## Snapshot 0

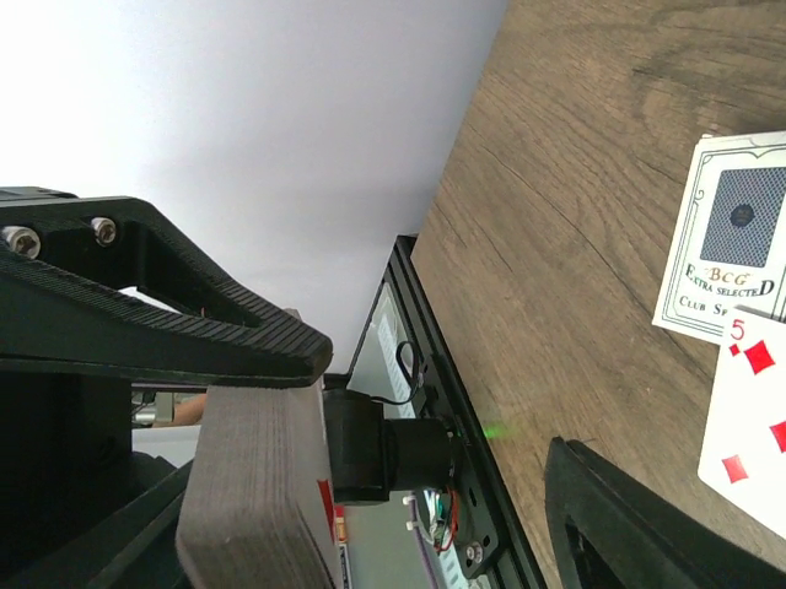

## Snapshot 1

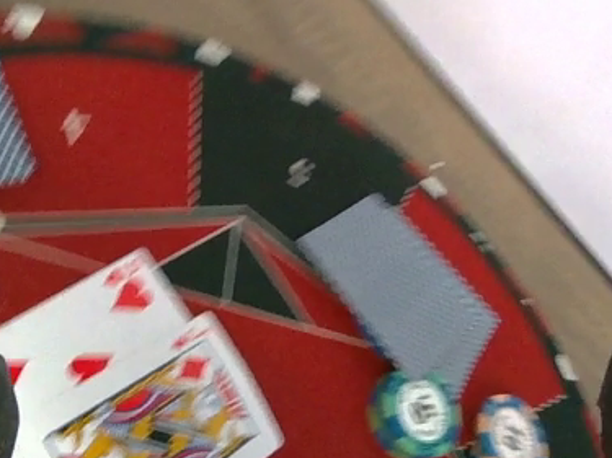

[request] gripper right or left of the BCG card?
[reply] Right
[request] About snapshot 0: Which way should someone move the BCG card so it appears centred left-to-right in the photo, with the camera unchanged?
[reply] Left
